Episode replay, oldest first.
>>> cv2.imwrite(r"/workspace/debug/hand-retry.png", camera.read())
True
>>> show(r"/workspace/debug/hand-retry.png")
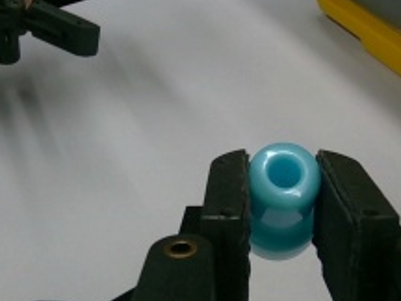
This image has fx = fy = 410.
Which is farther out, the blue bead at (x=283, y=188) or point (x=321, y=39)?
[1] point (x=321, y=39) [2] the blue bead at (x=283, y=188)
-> 1
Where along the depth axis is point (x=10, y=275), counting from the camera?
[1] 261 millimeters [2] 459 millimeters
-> 1
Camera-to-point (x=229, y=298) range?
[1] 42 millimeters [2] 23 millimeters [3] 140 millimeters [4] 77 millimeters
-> 4
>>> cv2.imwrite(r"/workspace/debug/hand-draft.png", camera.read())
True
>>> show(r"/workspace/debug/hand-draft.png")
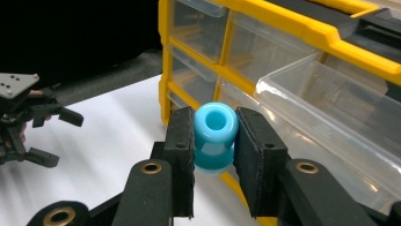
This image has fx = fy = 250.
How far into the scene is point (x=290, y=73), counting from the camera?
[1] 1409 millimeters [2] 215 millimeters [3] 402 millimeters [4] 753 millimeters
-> 2
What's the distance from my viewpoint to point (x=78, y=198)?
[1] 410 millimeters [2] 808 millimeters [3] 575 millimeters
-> 1
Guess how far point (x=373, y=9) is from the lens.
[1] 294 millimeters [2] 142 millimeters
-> 1
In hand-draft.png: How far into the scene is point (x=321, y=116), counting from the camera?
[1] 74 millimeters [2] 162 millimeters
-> 2
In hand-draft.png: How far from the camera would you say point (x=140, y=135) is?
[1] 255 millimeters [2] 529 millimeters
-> 2
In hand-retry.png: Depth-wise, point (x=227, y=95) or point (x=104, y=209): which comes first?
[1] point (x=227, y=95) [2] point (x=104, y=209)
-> 2
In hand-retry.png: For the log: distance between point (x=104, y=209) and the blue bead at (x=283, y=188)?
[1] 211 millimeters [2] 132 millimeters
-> 1
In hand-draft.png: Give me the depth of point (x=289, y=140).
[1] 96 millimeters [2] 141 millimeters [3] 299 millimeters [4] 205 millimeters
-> 4
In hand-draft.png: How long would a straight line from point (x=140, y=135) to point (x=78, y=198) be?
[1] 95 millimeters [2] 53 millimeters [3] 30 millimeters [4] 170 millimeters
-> 4
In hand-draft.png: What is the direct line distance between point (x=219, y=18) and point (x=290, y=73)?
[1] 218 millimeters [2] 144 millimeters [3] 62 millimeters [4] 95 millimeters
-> 2
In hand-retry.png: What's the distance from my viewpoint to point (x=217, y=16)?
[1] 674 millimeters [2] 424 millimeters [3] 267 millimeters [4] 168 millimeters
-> 2
